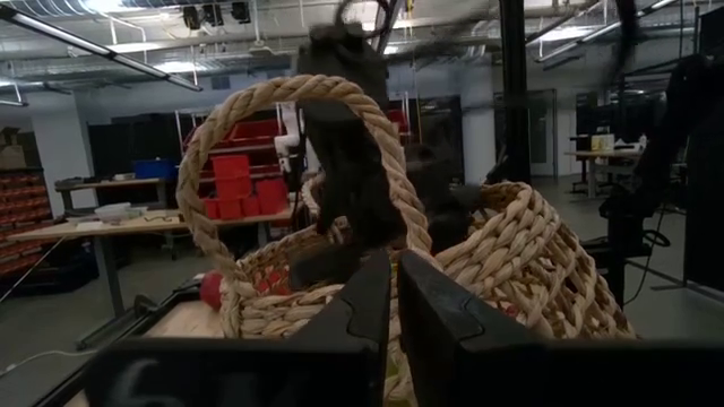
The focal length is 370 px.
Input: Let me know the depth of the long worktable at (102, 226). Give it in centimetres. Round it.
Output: 225 cm
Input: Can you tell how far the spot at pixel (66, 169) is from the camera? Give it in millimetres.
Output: 4493 mm
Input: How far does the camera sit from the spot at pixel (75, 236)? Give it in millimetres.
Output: 2169 mm
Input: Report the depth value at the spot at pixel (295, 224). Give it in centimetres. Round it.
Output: 207 cm
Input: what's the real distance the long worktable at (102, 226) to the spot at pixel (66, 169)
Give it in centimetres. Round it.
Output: 311 cm
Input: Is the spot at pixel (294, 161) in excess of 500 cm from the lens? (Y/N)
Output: N
